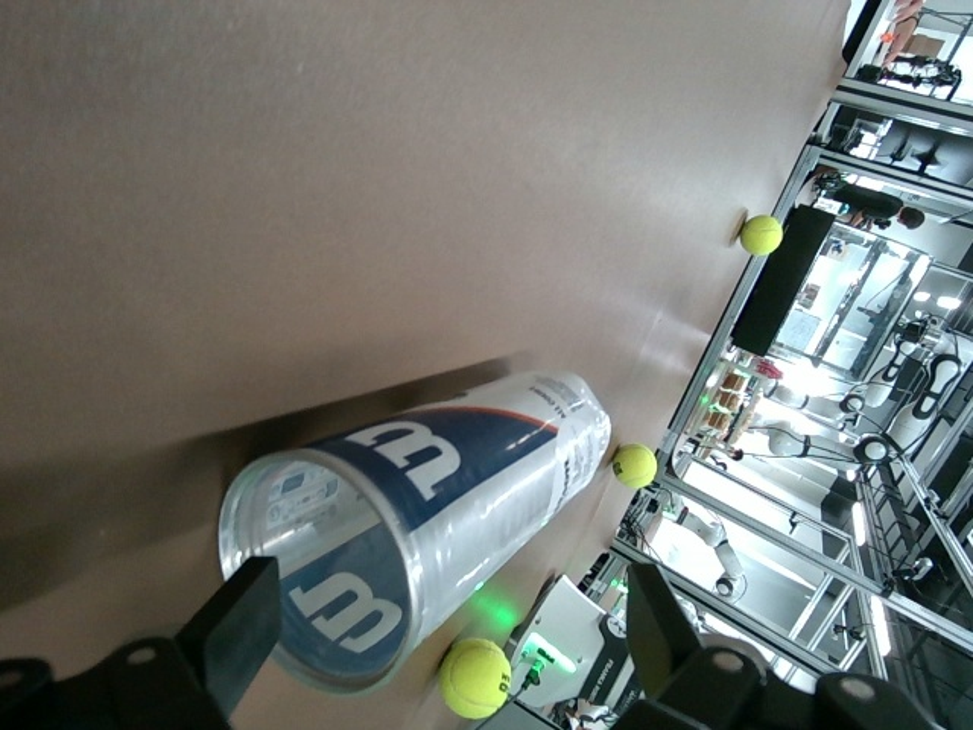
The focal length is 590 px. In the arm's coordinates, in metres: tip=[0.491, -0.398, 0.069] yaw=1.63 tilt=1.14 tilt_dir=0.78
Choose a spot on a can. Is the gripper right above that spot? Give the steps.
Can: at (386, 517)
Where the gripper would land: (422, 573)
Error right in the image ≈ 0.003 m
Error up in the image ≈ 0.015 m
Image right, in the arm's axes = (cos(yaw), sin(yaw)) = (cos(1.63), sin(1.63)) = (-0.059, 0.998)
Image up, in the arm's axes = (-sin(yaw), cos(yaw)) = (-0.998, -0.059)
Move = error right × image right + error up × image up = 0.003 × (-0.059, 0.998) + 0.015 × (-0.998, -0.059) = (-0.015, 0.002) m
Goal = tip + move = (0.491, -0.398) + (-0.015, 0.002) = (0.476, -0.396) m
Length of the move = √((-0.015)² + 0.002²) = 0.015 m
Lined up (within 0.02 m)? 0.015 < 0.02, so yes
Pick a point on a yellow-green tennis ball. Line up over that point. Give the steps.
Yellow-green tennis ball: at (475, 672)
Where the gripper would land: (422, 573)
Error right in the image ≈ 0.066 m
Error up in the image ≈ -0.399 m
Image right, in the arm's axes = (cos(yaw), sin(yaw)) = (cos(1.63), sin(1.63)) = (-0.059, 0.998)
Image up, in the arm's axes = (-sin(yaw), cos(yaw)) = (-0.998, -0.059)
Move = error right × image right + error up × image up = 0.066 × (-0.059, 0.998) + (-0.399) × (-0.998, -0.059) = (0.394, 0.089) m
Goal = tip + move = (0.491, -0.398) + (0.394, 0.089) = (0.885, -0.309) m
Length of the move = √(0.394² + 0.089²) = 0.404 m
Already lined up (within 0.02 m)? 0.404 ≥ 0.02, so no
